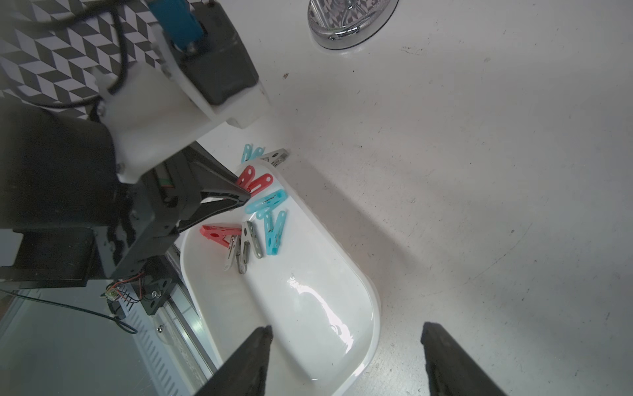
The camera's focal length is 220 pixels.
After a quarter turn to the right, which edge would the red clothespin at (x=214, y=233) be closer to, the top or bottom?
Top

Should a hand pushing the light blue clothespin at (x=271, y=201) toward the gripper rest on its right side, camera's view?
No

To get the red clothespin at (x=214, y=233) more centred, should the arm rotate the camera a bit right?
No

